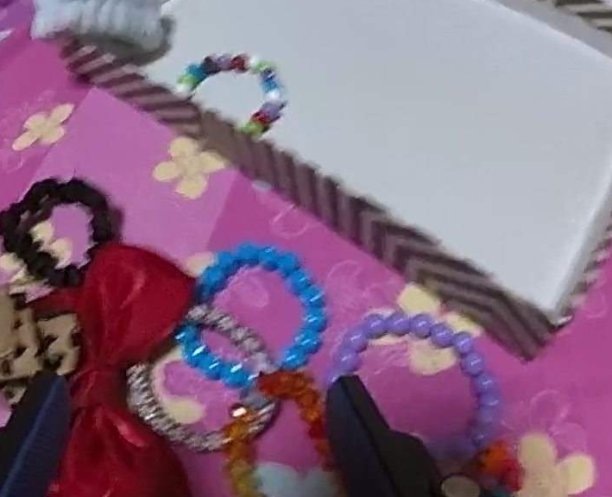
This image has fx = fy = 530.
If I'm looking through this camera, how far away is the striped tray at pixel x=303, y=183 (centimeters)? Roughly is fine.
Around 22 cm
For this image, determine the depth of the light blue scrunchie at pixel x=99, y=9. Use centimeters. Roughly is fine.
Around 27 cm
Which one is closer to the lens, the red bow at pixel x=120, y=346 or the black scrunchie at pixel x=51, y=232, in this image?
The red bow
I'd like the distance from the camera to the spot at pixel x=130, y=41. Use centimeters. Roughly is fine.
Around 29 cm
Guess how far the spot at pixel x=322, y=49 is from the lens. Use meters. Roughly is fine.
Around 0.31 m
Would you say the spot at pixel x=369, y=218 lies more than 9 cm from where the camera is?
Yes
